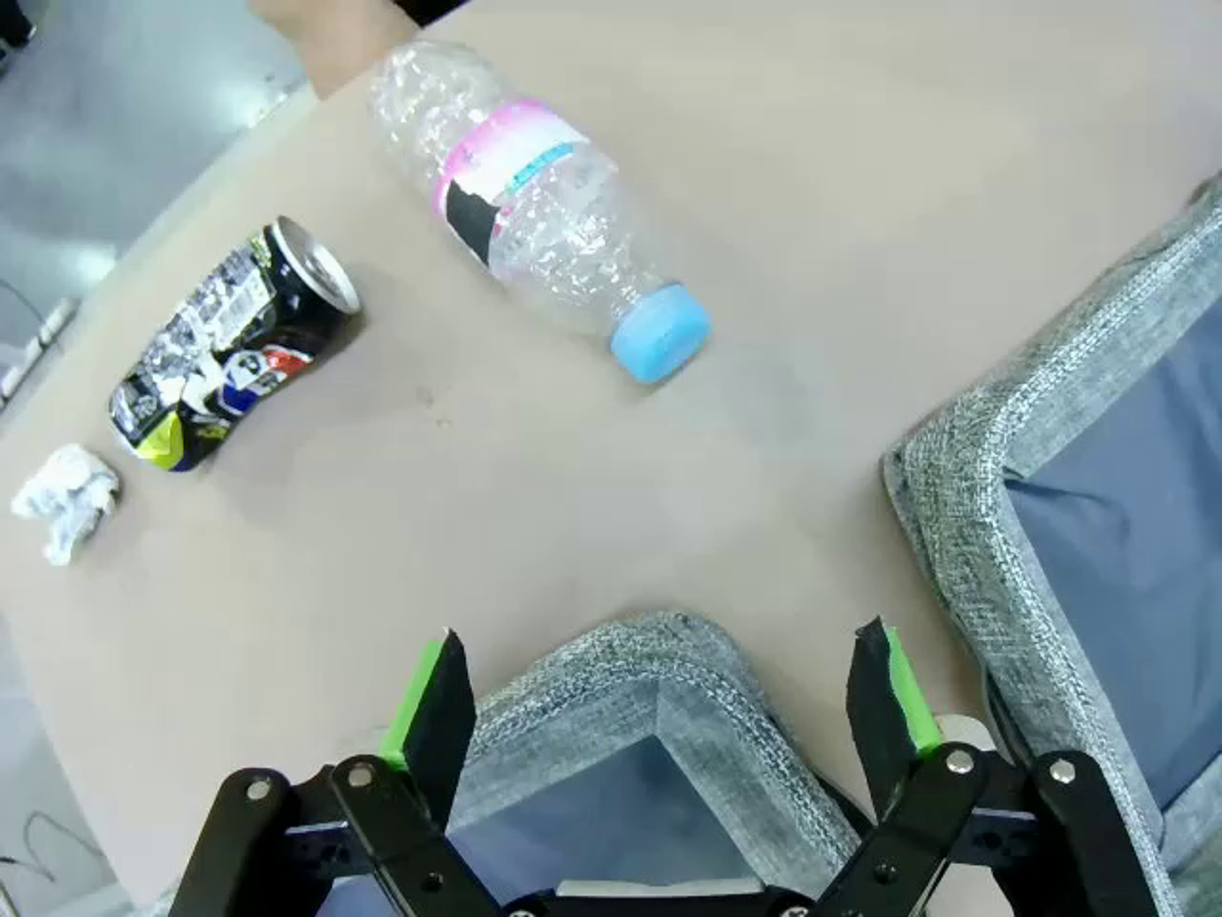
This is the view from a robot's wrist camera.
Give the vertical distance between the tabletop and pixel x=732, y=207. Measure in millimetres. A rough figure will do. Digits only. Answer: 0
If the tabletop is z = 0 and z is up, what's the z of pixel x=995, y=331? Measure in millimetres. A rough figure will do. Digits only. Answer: 0
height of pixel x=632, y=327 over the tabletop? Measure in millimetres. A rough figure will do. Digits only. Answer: 36
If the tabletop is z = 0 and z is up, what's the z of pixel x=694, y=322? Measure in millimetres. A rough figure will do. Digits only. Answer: 33
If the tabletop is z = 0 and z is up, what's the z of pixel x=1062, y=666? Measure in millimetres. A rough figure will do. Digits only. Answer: 85
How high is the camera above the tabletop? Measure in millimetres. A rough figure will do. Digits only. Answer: 241
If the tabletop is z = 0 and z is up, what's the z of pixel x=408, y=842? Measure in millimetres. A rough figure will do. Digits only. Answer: 162
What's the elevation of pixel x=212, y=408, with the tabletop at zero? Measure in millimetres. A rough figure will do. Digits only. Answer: 23
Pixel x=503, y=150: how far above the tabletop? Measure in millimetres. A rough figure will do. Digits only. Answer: 50
